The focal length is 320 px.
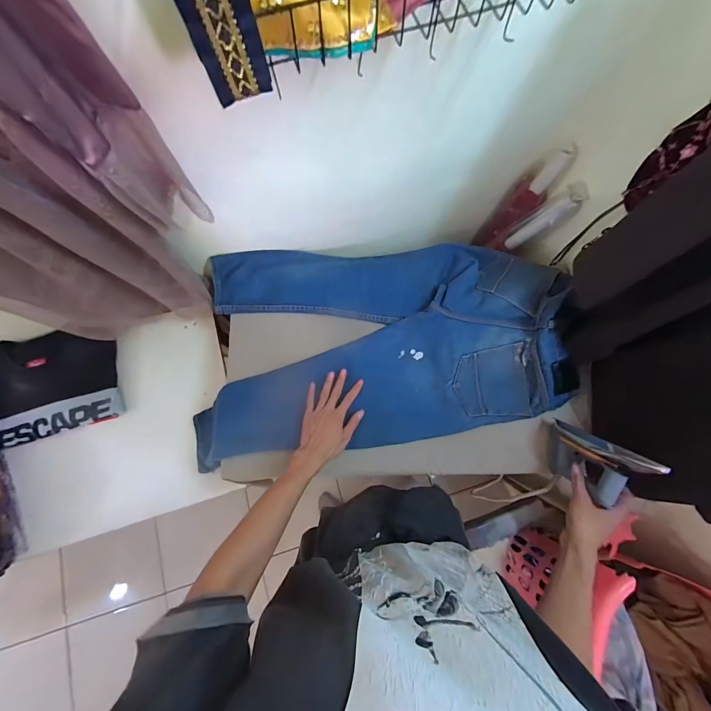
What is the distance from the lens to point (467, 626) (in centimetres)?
27.3

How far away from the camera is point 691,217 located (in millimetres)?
391

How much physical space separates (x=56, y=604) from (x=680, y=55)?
260.7 cm

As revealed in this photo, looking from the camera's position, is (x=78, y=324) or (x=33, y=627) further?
(x=33, y=627)

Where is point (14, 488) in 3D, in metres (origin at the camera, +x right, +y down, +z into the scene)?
(-0.798, 0.312, 0.740)

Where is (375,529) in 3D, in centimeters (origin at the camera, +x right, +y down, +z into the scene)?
(3.2, 27.6, 50.2)

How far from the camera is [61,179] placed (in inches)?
15.47

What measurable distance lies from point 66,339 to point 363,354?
746mm

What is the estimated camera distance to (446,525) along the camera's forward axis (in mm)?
518

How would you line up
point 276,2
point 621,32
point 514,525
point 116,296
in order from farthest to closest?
point 514,525 → point 116,296 → point 621,32 → point 276,2

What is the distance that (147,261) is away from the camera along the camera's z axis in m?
0.61

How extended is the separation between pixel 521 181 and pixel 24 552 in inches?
56.72

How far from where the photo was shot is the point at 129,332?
31.99 inches

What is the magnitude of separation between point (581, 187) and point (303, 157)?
22.49 inches

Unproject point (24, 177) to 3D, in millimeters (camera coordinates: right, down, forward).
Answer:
(-416, -224, 398)

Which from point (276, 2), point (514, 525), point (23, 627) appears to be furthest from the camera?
point (23, 627)

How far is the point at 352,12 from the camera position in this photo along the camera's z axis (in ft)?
0.92

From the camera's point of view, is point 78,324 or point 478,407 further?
point 78,324

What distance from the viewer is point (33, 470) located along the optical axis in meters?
0.75

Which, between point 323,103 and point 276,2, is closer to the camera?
point 276,2

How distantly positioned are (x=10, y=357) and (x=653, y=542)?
1595mm

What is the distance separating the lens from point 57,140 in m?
0.34

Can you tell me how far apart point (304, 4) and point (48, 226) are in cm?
45.1
